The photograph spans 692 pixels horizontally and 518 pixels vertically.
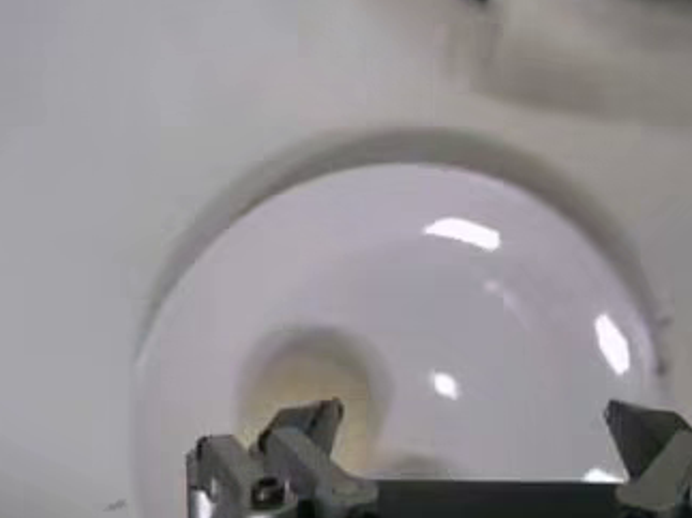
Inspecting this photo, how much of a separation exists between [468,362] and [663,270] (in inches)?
5.37

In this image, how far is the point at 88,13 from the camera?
0.410 metres

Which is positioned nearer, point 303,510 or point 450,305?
point 303,510

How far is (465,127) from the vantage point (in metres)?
0.413

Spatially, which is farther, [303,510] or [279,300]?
[279,300]

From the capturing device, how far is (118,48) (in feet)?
1.350

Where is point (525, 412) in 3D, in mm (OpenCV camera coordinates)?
(111, 94, 420)

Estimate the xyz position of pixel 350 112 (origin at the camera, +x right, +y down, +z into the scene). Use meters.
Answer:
(0.004, -0.086, 0.413)

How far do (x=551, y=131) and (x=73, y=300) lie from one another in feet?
0.966

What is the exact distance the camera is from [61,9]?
41.1 centimetres

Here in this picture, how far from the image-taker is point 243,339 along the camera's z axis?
0.412 m

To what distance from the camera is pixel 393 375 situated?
41.8cm

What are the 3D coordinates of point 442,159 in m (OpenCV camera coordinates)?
(0.058, -0.059, 0.414)

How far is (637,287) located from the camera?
1.371ft

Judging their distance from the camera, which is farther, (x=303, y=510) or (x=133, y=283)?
(x=133, y=283)

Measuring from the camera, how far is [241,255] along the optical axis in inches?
15.77

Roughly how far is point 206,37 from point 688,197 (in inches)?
12.04

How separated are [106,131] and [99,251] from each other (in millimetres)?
68

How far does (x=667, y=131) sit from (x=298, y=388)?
10.77 inches

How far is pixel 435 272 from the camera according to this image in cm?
41.1

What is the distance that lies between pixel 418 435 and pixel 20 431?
0.743ft
